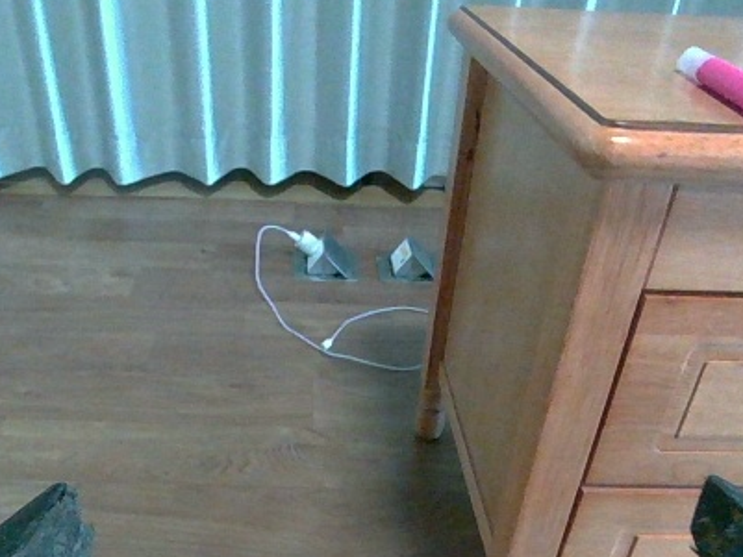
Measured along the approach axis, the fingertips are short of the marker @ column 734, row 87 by 33.7 cm.
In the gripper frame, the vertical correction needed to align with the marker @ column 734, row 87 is 0.3 cm up.
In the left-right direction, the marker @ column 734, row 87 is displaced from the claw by 22.0 cm to the right.
